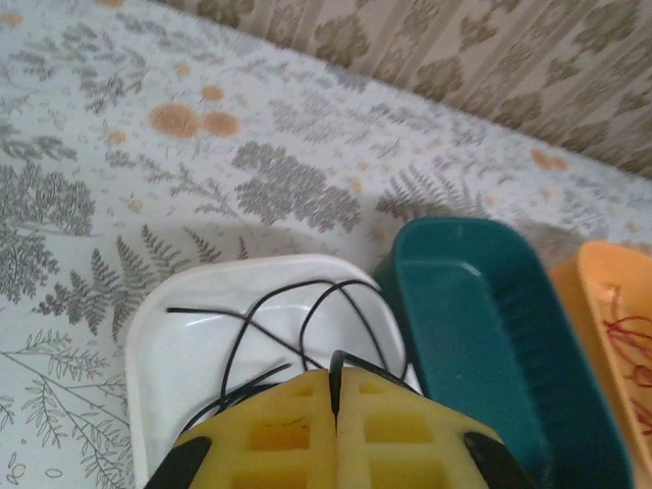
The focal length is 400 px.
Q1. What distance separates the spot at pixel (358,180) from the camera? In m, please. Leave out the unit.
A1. 0.41

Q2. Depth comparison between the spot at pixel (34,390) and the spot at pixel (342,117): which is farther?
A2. spot at pixel (342,117)

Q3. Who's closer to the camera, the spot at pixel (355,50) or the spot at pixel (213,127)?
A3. spot at pixel (213,127)

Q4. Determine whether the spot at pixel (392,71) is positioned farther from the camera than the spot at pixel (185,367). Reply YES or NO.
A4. YES.

